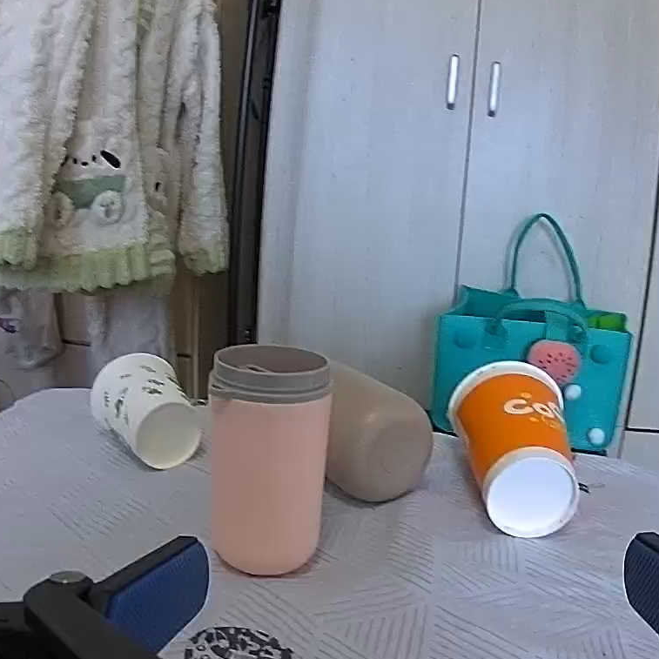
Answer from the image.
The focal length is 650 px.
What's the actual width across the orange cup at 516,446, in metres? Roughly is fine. 0.07
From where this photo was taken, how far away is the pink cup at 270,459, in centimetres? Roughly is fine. 30
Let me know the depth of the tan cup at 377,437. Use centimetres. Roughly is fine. 41
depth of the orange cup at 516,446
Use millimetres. 403
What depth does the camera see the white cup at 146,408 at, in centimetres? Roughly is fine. 42
